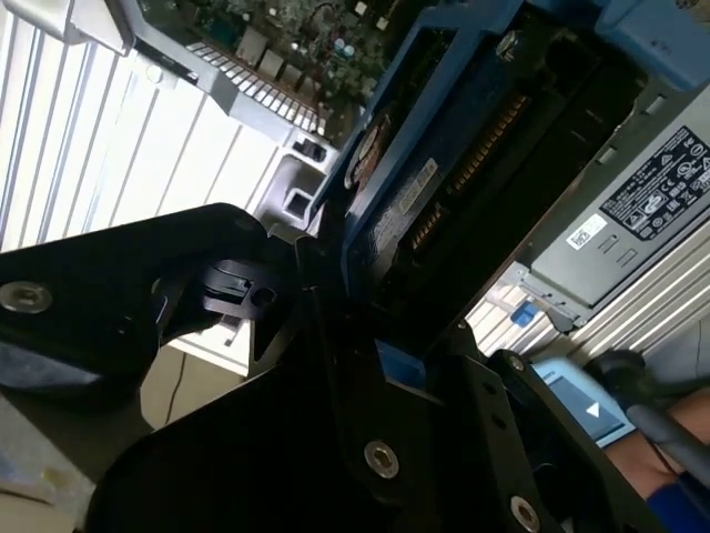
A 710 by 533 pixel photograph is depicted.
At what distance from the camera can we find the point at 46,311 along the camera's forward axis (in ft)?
0.226

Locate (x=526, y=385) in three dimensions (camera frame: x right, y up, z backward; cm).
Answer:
(4.6, -3.2, -11.5)

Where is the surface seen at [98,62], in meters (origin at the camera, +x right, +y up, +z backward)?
(-0.230, 0.181, -0.392)

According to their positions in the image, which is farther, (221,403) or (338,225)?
(338,225)

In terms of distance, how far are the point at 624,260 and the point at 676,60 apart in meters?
0.263

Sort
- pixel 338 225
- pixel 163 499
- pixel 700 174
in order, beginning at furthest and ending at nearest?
pixel 700 174 → pixel 338 225 → pixel 163 499

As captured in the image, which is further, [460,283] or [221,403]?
[460,283]

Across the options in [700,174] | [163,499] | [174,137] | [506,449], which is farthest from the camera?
[174,137]

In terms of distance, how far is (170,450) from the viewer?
2.54 inches

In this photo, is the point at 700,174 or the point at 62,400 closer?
the point at 62,400

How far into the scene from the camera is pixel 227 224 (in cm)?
11.0

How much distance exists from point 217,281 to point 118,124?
1.300 feet

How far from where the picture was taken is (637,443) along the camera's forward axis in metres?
0.711

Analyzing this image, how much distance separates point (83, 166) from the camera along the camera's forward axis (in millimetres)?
446

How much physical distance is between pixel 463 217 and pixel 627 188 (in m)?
0.233

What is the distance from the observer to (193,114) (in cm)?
41.6

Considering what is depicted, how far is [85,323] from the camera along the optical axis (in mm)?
71

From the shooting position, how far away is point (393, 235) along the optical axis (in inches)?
4.62

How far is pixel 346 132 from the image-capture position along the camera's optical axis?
31.3cm

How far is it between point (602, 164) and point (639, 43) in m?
0.240

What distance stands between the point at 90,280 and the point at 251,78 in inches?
11.20

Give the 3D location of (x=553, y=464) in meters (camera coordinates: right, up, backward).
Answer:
(0.046, -0.047, -0.101)
